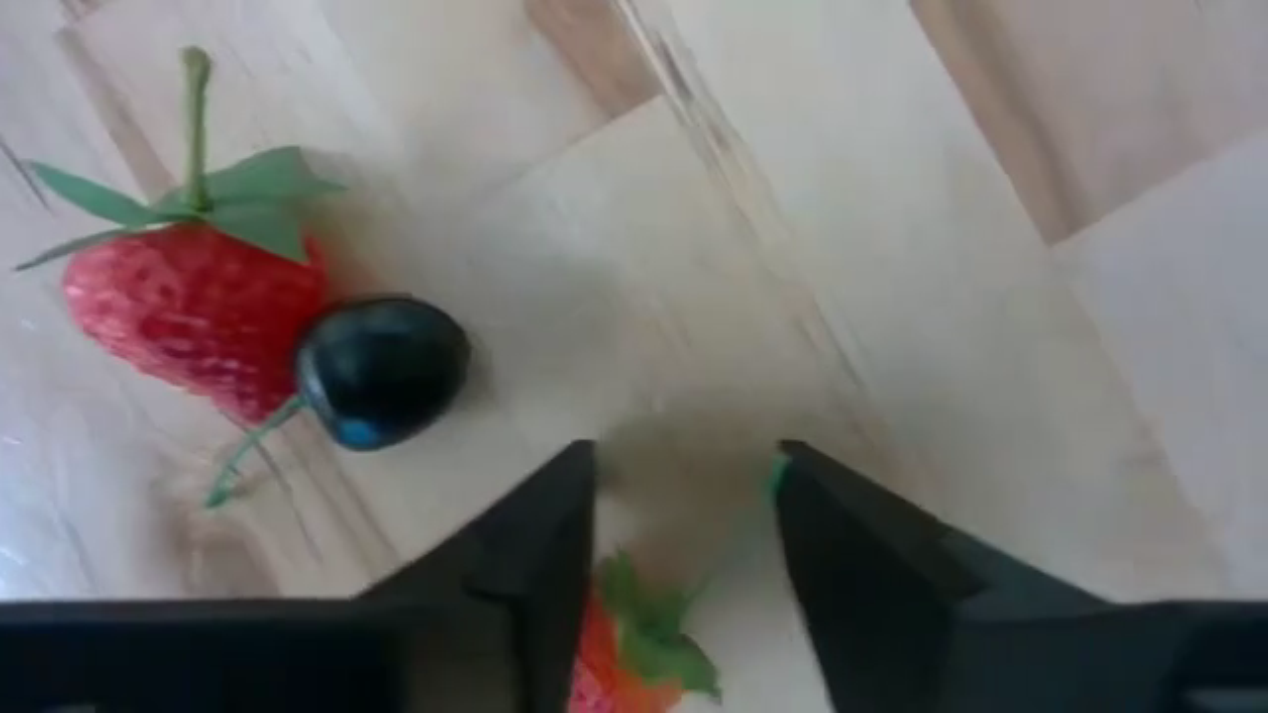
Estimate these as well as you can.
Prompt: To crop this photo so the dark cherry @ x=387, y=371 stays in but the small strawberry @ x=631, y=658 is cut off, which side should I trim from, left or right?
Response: right

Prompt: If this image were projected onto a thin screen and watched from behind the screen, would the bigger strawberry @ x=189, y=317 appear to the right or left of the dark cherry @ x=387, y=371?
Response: right

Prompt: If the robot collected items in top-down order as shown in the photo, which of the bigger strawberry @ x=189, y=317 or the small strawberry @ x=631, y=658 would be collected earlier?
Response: the bigger strawberry

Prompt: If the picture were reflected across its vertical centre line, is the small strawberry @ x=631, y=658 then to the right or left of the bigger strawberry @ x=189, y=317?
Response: left

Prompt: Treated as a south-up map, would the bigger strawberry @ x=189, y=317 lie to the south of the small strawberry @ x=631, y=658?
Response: yes

